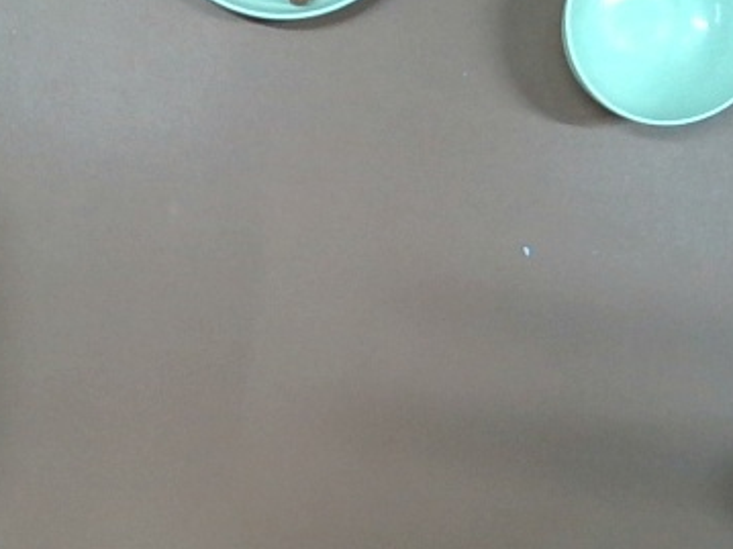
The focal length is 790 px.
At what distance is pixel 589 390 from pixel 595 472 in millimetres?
65

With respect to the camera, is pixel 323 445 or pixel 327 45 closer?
pixel 327 45

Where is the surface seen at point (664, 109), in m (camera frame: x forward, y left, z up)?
(0.554, -0.195, 0.109)

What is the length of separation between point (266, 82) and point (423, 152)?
12.1 centimetres

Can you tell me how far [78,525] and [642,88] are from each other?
1.704 ft

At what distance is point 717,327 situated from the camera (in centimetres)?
60.7

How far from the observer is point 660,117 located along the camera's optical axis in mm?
547

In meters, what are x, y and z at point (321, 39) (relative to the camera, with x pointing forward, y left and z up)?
(0.557, 0.032, 0.163)

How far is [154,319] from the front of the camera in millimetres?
573

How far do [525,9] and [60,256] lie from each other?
14.64 inches

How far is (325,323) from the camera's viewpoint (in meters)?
0.584

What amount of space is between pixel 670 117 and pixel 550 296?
143 millimetres

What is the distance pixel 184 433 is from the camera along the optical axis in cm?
58.6

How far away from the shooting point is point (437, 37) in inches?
22.19

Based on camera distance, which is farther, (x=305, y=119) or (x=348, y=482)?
(x=348, y=482)

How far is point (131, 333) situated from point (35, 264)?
87 mm

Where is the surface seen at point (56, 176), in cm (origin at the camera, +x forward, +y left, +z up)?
(55.3, 22.4, 7.1)

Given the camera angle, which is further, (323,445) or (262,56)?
(323,445)

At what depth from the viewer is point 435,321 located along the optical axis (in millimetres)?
590

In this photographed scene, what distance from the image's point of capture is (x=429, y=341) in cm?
59.2

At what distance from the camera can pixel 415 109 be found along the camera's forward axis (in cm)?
56.9
